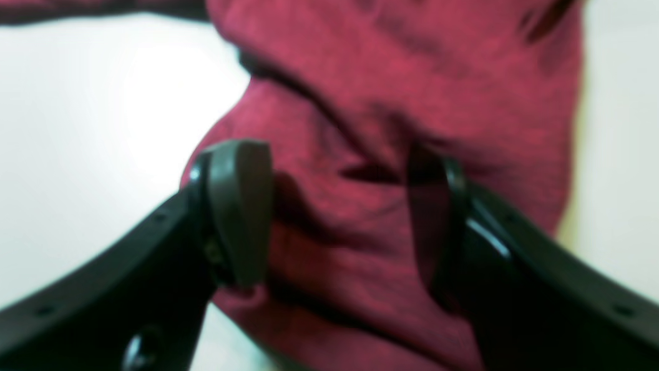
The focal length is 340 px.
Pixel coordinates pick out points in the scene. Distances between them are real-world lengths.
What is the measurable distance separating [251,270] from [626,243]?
0.127m

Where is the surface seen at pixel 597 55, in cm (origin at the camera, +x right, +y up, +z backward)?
(12.2, 5.9, -15.2)

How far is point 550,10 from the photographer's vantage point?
13.8 cm

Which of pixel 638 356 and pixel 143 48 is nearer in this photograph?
pixel 638 356

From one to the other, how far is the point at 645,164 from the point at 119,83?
0.228 metres

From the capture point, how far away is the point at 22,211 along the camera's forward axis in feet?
0.455

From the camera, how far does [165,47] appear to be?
17.3 centimetres

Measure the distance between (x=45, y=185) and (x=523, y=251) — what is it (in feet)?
0.570

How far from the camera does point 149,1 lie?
0.181m

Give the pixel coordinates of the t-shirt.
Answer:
(387,62)

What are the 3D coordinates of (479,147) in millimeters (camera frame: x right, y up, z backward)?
(50, 12, -112)

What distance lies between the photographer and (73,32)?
180 millimetres

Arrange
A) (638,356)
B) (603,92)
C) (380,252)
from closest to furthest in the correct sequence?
(638,356)
(380,252)
(603,92)

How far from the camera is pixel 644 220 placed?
0.119 meters

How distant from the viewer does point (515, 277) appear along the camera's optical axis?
65 mm

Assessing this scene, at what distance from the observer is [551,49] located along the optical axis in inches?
5.22

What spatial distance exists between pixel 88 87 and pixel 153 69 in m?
0.031

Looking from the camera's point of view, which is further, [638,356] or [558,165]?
[558,165]
